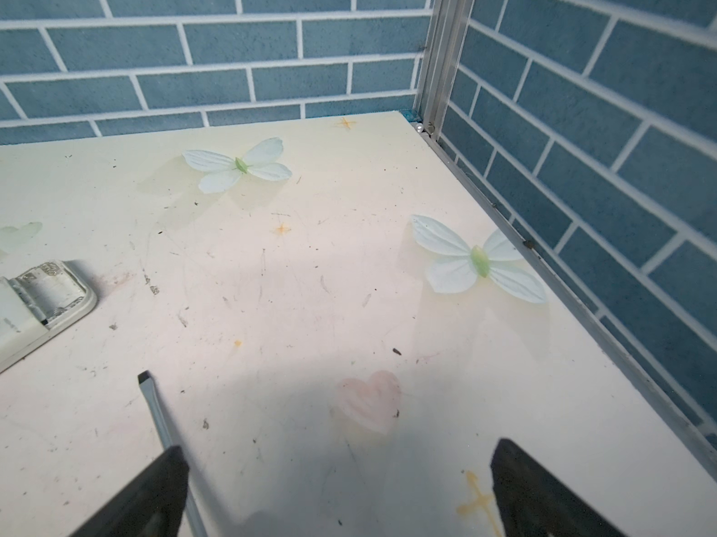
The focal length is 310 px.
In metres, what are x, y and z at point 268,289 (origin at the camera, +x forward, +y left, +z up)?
(0.214, 0.064, -0.015)

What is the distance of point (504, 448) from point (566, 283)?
0.270 metres

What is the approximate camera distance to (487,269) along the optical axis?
0.247 metres

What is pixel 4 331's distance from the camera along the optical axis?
0.514 feet

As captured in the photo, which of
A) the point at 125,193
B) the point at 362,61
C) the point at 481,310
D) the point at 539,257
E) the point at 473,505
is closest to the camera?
the point at 473,505

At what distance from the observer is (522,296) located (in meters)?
0.232

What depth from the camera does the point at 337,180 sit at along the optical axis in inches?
12.14

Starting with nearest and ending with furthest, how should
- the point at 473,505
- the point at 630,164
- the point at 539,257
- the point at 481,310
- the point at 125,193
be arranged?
the point at 473,505, the point at 481,310, the point at 630,164, the point at 125,193, the point at 539,257

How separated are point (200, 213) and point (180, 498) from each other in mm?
224

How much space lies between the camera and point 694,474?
0.166 m

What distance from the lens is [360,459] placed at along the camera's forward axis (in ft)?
0.496

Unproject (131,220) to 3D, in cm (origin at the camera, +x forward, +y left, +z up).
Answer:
(24.7, 19.2, 3.7)

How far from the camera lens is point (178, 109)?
36.7cm

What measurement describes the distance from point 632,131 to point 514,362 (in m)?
0.180

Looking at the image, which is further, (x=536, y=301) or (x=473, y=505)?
(x=536, y=301)

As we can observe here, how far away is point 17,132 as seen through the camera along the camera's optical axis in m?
0.329

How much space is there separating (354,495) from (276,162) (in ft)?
0.933

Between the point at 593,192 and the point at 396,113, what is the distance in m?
0.242

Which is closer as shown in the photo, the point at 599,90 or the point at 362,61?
the point at 599,90

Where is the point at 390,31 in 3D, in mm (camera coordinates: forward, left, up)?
(391, -37, 269)

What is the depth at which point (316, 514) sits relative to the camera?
0.134 metres

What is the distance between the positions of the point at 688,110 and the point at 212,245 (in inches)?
12.83

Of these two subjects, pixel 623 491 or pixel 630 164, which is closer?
pixel 623 491
